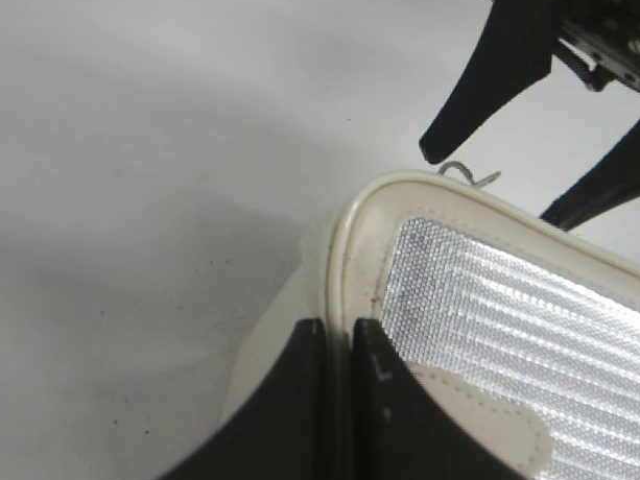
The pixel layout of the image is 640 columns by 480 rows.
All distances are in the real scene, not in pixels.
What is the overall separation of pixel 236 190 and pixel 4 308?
0.131 metres

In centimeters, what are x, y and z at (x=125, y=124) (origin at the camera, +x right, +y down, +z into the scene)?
(-11.6, -6.9, 30.7)

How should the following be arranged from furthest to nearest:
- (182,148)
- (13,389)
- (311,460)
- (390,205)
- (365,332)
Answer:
(182,148)
(13,389)
(390,205)
(365,332)
(311,460)

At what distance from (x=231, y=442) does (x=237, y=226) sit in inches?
9.10

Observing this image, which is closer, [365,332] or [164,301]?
[365,332]

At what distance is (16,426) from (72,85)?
19.1 cm

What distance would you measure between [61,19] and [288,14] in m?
0.152

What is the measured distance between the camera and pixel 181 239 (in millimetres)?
287

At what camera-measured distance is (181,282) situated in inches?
10.95

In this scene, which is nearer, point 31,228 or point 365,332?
point 365,332

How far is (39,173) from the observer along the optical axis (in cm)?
28.3

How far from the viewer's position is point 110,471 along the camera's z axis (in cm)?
23.8

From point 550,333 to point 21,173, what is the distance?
27.0 cm

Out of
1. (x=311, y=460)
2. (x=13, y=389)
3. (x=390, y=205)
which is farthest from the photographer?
(x=13, y=389)

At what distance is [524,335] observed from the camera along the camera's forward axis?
16.2 centimetres

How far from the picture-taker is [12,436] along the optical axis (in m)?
0.234

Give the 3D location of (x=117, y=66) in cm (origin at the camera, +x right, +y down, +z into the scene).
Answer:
(-12.7, -10.9, 32.2)

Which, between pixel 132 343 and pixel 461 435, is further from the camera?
pixel 132 343

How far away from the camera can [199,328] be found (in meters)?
0.271

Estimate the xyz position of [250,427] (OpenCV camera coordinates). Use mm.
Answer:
(-10, 27, 77)

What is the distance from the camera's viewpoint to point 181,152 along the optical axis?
1.012 feet

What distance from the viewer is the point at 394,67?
1.244 feet
